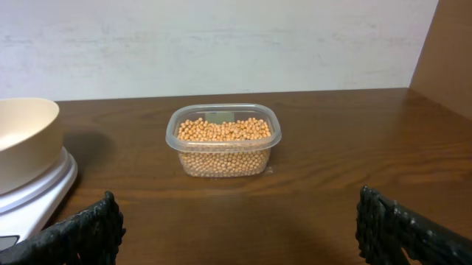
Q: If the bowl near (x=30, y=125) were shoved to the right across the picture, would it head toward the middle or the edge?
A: The middle
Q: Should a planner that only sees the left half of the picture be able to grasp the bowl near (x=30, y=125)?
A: Yes
